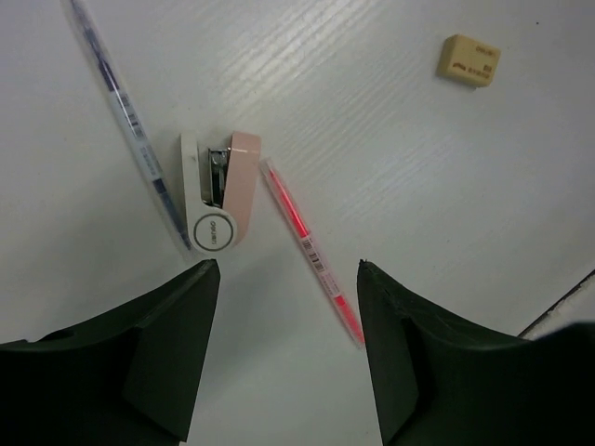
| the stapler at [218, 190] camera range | 19.7 cm |
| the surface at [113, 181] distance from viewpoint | 20.0 cm |
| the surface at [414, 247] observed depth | 25.4 cm |
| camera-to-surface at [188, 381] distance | 11.3 cm |
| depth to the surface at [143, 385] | 8.1 cm |
